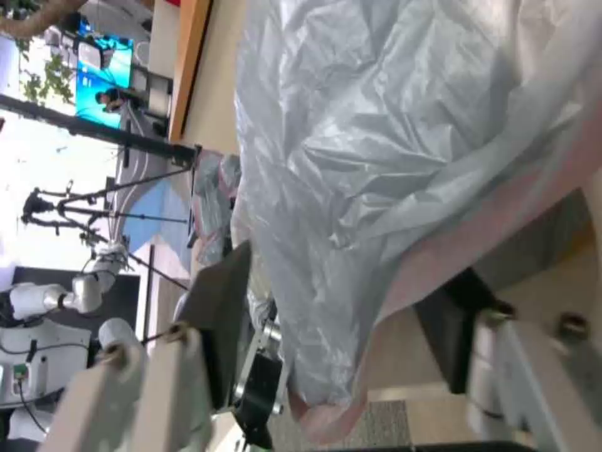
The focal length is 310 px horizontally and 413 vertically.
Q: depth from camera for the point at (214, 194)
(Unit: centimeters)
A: Approx. 116.6 centimeters.
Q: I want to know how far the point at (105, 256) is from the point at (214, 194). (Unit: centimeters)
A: Approx. 65.9 centimeters.
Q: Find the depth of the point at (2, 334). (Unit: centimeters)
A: Approx. 119.0 centimeters.
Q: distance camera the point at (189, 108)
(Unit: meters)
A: Approx. 0.421 meters.
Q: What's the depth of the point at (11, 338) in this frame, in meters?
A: Approx. 1.207 meters.
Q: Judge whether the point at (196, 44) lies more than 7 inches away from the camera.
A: Yes.
